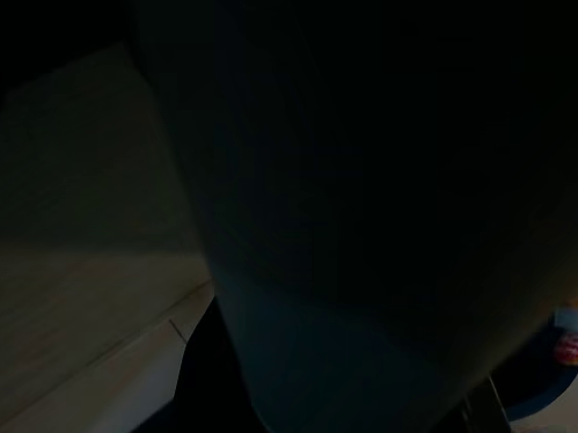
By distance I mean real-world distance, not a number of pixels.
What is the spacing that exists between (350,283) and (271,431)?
0.093ft

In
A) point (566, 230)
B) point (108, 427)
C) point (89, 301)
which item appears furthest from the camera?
point (89, 301)

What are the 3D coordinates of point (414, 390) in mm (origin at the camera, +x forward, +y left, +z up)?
(64, -17, -24)

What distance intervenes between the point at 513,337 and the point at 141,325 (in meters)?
0.830

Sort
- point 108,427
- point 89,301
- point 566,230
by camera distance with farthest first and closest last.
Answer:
point 89,301 → point 108,427 → point 566,230

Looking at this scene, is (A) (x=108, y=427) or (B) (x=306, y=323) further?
(A) (x=108, y=427)

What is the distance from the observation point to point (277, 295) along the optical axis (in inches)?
2.48

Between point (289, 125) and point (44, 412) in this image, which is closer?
point (289, 125)

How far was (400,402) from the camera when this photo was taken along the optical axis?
65 mm

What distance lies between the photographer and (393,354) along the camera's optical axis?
62 mm

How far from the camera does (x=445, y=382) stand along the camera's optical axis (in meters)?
0.064

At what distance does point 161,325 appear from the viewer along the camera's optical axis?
819mm

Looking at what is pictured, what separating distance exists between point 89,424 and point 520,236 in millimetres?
805

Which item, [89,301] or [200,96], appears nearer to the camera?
[200,96]

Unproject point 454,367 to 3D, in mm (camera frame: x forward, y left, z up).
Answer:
(63, -22, -20)

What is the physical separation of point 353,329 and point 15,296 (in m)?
0.983

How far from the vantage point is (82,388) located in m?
0.754

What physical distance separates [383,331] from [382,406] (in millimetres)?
12

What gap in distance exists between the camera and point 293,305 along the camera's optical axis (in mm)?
63

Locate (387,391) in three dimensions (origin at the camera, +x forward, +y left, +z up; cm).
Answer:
(6.4, -1.3, -2.4)

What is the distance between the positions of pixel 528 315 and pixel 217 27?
0.057 m

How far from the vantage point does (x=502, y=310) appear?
0.059 m

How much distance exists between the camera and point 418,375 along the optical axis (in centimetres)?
6.3
